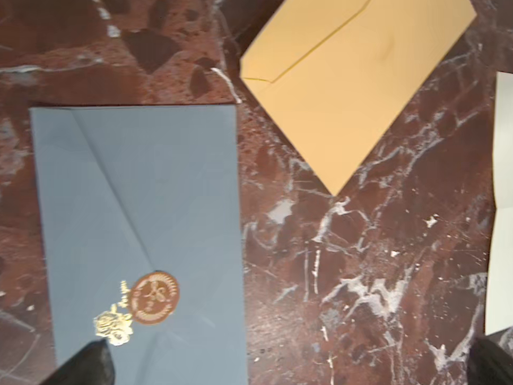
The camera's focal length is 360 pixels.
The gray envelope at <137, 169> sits 151 millimetres from the gripper's fingertips.
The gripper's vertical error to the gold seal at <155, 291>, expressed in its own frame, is 79 millimetres down.
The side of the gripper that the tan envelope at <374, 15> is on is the right.
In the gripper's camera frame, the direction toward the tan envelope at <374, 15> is up.
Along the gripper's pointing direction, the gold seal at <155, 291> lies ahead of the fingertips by 97 millimetres.
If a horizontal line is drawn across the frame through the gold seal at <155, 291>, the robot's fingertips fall below it.
